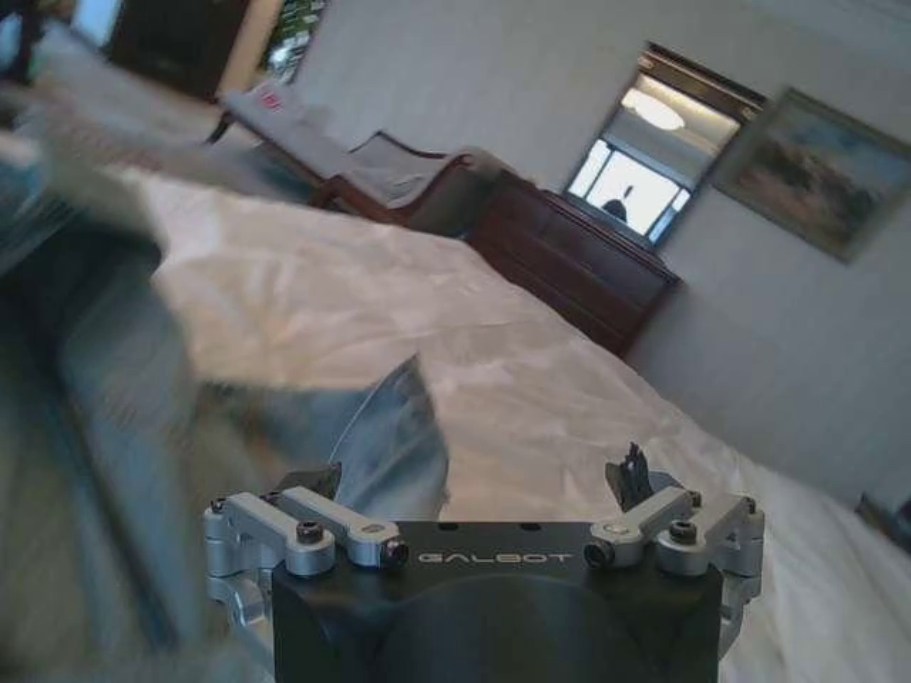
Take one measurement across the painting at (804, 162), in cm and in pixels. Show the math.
True size ≈ 80.2 cm
Opposite edges: (749, 131), (890, 211)
Size in pixels = sqrt((890 - 749)^2 + (211 - 131)^2) = 162 px
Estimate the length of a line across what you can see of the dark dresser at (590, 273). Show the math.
True size ≈ 110.7 cm
Opposite edges: (488, 200), (650, 316)
Size in pixels = sqrt((650 - 488)^2 + (316 - 200)^2) = 199 px
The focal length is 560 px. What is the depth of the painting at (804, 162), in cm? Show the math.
Depth = focal length * true size / size in pixels = 560 * 80.2 / 162 = 277.2 cm
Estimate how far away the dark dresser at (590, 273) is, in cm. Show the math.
Depth = focal length * true size / size in pixels = 560 * 110.7 / 199 = 311.5 cm
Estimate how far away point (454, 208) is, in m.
3.309
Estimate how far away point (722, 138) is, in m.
3.048
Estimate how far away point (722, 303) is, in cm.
315.0
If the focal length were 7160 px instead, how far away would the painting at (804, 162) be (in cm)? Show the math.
Depth = focal length * true size / size in pixels = 7160 * 80.2 / 162 = 3544.6 cm
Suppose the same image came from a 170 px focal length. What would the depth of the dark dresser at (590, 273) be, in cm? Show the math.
Depth = focal length * true size / size in pixels = 170 * 110.7 / 199 = 94.6 cm
